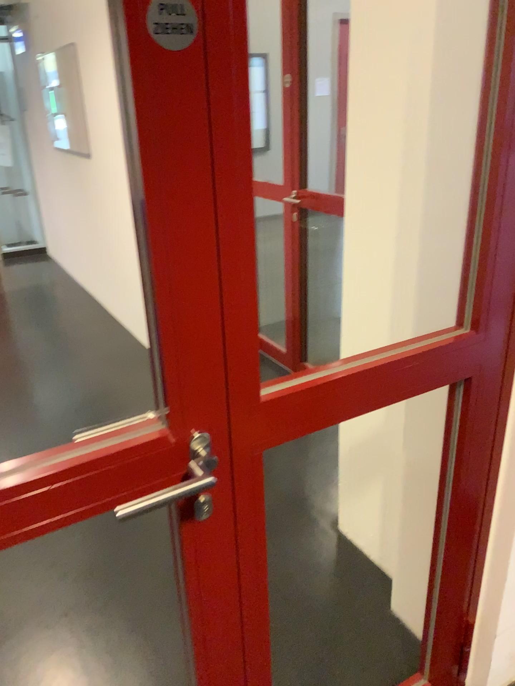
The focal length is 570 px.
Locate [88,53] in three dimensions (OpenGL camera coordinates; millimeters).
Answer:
(-1126, 1893, -3828)

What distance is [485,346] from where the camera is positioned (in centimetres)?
112

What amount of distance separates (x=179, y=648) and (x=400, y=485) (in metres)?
0.83

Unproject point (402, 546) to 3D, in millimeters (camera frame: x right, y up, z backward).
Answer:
(435, -630, -1700)

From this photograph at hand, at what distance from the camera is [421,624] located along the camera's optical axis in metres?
1.49

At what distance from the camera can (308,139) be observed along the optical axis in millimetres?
2820

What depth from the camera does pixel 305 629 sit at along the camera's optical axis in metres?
1.77

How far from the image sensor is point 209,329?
0.80 meters

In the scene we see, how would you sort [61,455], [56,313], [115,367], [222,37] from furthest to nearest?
[56,313]
[115,367]
[61,455]
[222,37]

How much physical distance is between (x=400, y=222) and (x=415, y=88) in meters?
0.31

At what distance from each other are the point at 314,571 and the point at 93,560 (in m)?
0.80

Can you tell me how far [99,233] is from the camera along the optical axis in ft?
13.8

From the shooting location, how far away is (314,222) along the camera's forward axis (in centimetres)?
307

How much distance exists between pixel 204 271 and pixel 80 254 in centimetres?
419

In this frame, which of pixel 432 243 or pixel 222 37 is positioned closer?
pixel 222 37

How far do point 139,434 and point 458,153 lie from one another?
91cm

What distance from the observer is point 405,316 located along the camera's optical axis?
148 centimetres

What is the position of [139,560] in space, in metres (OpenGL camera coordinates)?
(-0.43, -0.82, -2.09)

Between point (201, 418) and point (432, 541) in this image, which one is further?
point (432, 541)

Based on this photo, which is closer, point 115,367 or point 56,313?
point 115,367

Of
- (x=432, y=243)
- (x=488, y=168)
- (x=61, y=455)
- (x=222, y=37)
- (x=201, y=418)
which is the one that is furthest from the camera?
(x=432, y=243)

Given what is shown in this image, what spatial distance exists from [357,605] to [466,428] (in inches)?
37.0

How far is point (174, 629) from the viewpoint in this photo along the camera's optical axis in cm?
180
